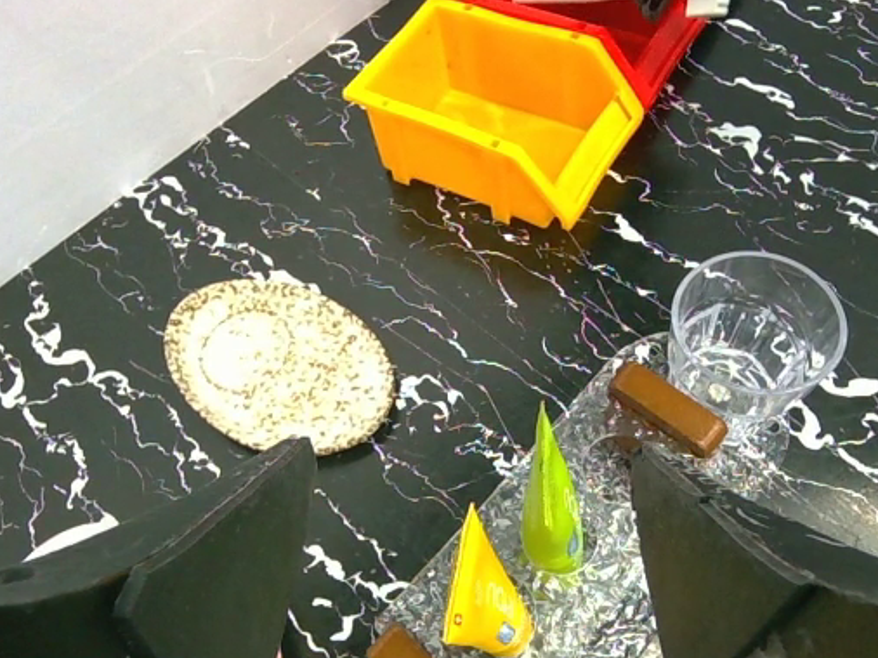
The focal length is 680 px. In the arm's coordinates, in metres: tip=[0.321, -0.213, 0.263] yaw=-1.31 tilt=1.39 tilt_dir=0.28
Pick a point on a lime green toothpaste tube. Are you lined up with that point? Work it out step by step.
Lime green toothpaste tube: at (549, 500)
Spot straight below the gripper: (516, 601)
Offset right in the image: about 0.016 m
Offset up in the image: about 0.025 m
Image right, in the arm's axes = (cos(yaw), sin(yaw)) = (cos(-1.31), sin(-1.31)) = (0.258, -0.966)
Image up, in the arm's axes = (-sin(yaw), cos(yaw)) = (0.966, 0.258)
Move = offset right * image right + offset up * image up = 0.016 * (0.258, -0.966) + 0.025 * (0.966, 0.258) = (0.028, -0.009) m
Goal = tip + move = (0.321, -0.213) + (0.028, -0.009) = (0.349, -0.222) m
Length of the move = sqrt(0.028^2 + (-0.009)^2) = 0.029 m
Lined up (within 0.02 m)? 0.029 >= 0.02, so no
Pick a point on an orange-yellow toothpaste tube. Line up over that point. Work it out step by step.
Orange-yellow toothpaste tube: at (484, 599)
Spot straight below the gripper: (516, 601)
Offset right in the image: about -0.009 m
Offset up in the image: about -0.007 m
Image right, in the arm's axes = (cos(yaw), sin(yaw)) = (cos(-1.31), sin(-1.31)) = (0.258, -0.966)
Image up, in the arm's axes = (-sin(yaw), cos(yaw)) = (0.966, 0.258)
Move = offset right * image right + offset up * image up = -0.009 * (0.258, -0.966) + (-0.007) * (0.966, 0.258) = (-0.009, 0.007) m
Goal = tip + move = (0.321, -0.213) + (-0.009, 0.007) = (0.312, -0.206) m
Length of the move = sqrt((-0.009)^2 + 0.007^2) = 0.011 m
Lined up to begin with (within 0.02 m)? 0.011 < 0.02, so yes
